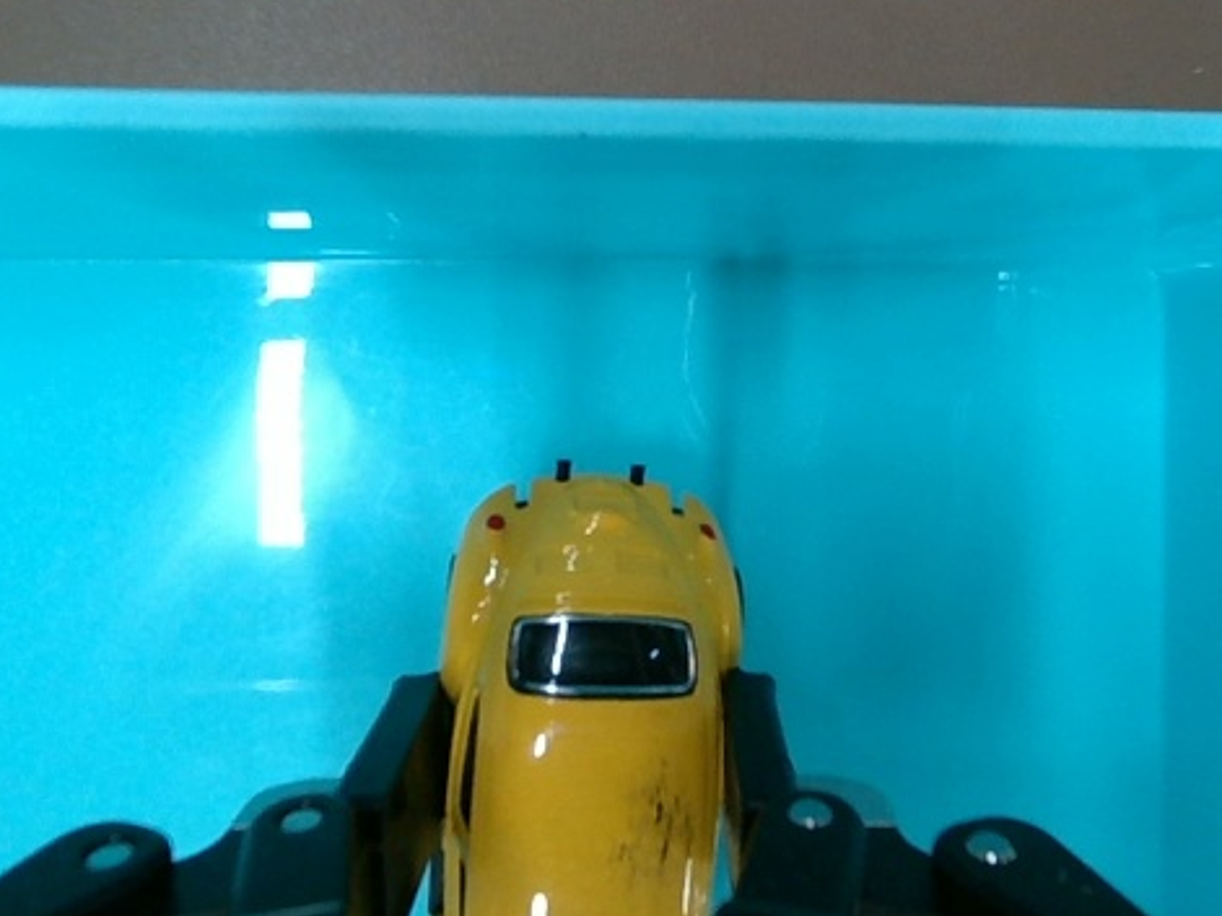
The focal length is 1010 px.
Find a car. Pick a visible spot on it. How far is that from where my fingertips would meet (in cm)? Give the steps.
Where the fingertips would meet: at (580, 728), depth ≈ 16.4 cm
Car: at (582, 725), depth ≈ 13.7 cm
Ahead = object depth - fingertip depth = 13.7 - 16.4 = -2.7 cm
Right of the fingertips ≈ 0.2 cm
Down from the fingertips ≈ -1.1 cm
Total distance = sqrt(ahead^2 + right^2 + down^2) = sqrt((-2.7)^2 + 0.2^2 + (-1.1)^2) = 2.9 cm
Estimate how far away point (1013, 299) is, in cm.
22.1
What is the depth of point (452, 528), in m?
0.207
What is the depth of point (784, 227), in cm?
17.4
